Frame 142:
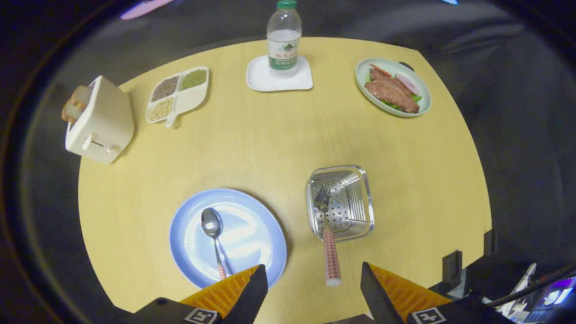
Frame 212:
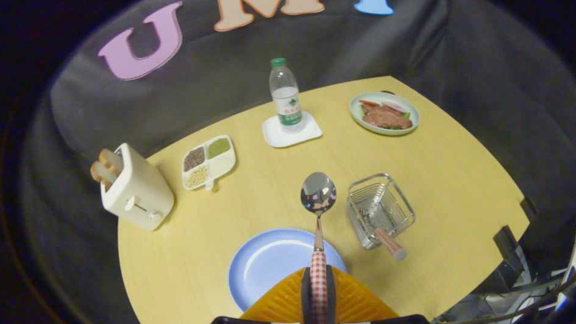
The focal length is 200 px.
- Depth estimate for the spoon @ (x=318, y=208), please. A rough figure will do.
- ~7 inches
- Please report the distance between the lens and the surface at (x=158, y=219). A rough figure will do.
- ~15 inches
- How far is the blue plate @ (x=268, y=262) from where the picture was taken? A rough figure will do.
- ~12 inches
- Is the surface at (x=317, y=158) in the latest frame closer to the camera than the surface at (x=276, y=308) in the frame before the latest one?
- nope
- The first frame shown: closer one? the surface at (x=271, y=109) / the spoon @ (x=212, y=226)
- the spoon @ (x=212, y=226)
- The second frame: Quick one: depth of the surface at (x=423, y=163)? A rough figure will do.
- ~15 inches
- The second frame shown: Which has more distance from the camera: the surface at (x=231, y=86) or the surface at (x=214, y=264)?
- the surface at (x=231, y=86)
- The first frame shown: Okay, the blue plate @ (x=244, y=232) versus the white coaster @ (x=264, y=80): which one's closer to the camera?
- the blue plate
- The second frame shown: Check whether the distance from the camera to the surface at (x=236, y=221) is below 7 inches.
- nope
